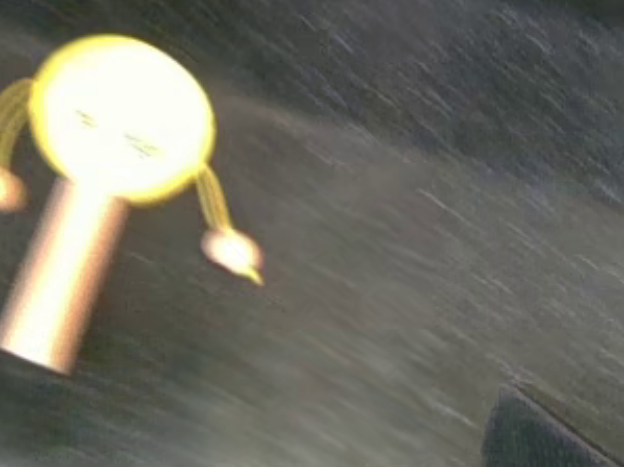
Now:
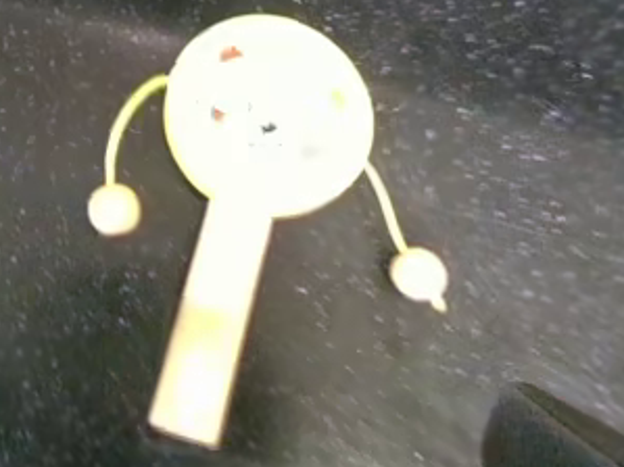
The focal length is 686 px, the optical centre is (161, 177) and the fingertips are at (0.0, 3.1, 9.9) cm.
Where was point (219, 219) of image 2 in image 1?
[75, 196]
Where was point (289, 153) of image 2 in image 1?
[138, 151]
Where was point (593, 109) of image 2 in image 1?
[393, 129]
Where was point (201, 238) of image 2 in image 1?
[62, 212]
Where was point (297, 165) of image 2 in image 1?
[144, 161]
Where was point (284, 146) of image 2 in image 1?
[134, 146]
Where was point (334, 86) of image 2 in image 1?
[177, 98]
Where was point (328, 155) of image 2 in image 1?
[171, 156]
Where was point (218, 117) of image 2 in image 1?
[82, 118]
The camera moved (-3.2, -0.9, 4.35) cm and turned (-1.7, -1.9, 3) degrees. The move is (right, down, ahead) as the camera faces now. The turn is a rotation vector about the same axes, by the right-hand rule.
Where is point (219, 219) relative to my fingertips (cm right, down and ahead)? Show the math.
In image 1: (75, 196)
Lens distortion: small
With the camera's turn undone = (75, 196) rotated by (1.7, 1.9, -3) degrees = (99, 179)
Parallax in x = 99 - 219 = -120 px
Pixels from centre = 99 - 161 = -62 px
Depth = (focal length * move right - pixels from centre * move ahead) / parallax = (686 * (-3.2) - (-62) * 4.35) / (-120) = (-2195.2 - (-269.7)) / (-120) = -1925.5 / (-120) = 16.0 cm
Right of the camera = (x - centre x) * depth / focal length = (219 - 161) * 16.0 / 686 = 1.4 cm
Down from the camera = (y - centre y) * depth / focal length = (219 - 177) * 16.0 / 686 = 1.0 cm
From the fingertips = (right, down, depth) - fingertips = (1.4, 1.0, 16.0) - (0.0, 3.1, 9.9) = (1.4, -2.1, 6.1) cm
If I closed now, would that point be between the fingertips? no
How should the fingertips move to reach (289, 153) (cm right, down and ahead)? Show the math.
In image 1: (138, 151)
Lens distortion: small
With the camera's turn undone = (138, 151) rotated by (1.7, 1.9, -3) degrees = (159, 131)
Parallax in x = 159 - 289 = -130 px
Pixels from centre = 159 - 161 = -2 px
Depth = (focal length * move right - pixels from centre * move ahead) / parallax = (686 * (-3.2) - (-2) * 4.35) / (-130) = (-2195.2 - (-8.7)) / (-130) = -2186.5 / (-130) = 16.8 cm
Right of the camera = (x - centre x) * depth / focal length = (289 - 161) * 16.8 / 686 = 3.1 cm
Down from the camera = (y - centre y) * depth / focal length = (153 - 177) * 16.8 / 686 = -0.6 cm
From the fingertips = (right, down, depth) - fingertips = (3.1, -0.6, 16.8) - (0.0, 3.1, 9.9) = (3.1, -3.7, 6.9) cm
If I closed now, would that point be between the fingertips? no
